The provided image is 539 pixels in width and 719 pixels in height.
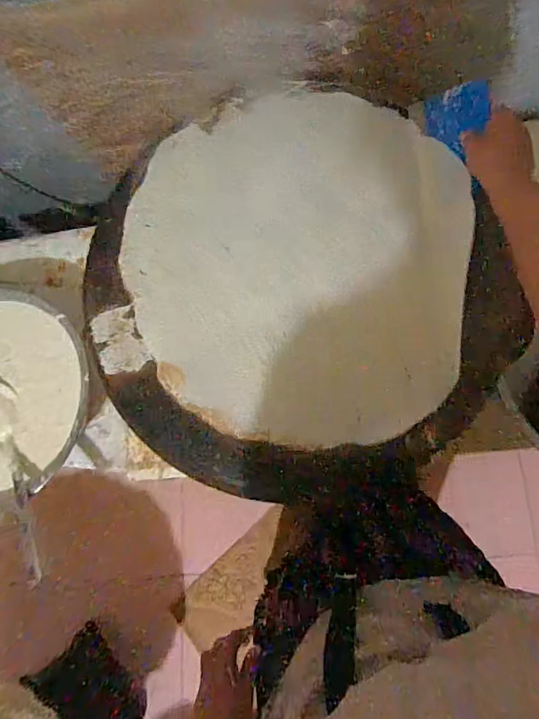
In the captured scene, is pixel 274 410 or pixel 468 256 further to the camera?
pixel 274 410

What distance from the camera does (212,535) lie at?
1388 mm

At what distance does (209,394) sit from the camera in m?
0.543

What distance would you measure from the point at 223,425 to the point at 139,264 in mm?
229

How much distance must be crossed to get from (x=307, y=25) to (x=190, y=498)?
4.050 feet

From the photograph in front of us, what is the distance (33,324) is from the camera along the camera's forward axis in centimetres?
83.4

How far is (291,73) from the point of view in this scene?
581 millimetres

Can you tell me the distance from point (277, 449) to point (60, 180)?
0.574 meters

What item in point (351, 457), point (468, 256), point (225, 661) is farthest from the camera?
point (225, 661)

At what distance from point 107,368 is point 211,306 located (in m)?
0.148

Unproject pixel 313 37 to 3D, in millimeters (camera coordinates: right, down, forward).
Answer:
(59, -448, 554)

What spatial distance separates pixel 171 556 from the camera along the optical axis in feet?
4.508

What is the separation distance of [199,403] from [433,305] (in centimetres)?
29.8

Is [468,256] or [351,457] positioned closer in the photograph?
[468,256]

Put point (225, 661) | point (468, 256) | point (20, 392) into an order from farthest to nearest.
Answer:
point (20, 392) > point (225, 661) > point (468, 256)

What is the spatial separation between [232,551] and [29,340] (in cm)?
86.6

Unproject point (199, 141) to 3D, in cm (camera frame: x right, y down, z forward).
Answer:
(-9.9, -30.0, 57.8)

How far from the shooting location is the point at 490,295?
467 millimetres

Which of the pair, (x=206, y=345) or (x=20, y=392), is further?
(x=20, y=392)

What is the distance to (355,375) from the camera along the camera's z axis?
1.737ft

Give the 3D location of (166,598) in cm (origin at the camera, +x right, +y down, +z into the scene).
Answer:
(-28.1, 64.9, 136.6)

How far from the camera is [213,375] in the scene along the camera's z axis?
54.6 centimetres

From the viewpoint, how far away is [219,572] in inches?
54.13
